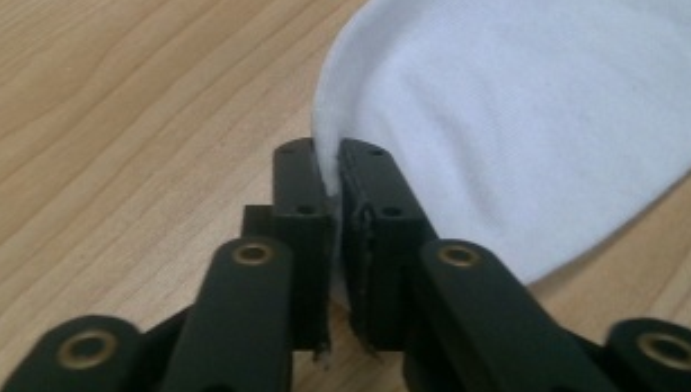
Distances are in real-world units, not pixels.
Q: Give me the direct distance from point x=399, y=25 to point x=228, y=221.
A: 65mm
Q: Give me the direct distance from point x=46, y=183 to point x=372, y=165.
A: 83mm
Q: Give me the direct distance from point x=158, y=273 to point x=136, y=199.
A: 20mm
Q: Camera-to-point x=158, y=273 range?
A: 110mm
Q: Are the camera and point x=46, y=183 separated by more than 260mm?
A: No
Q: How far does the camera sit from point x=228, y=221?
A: 116mm
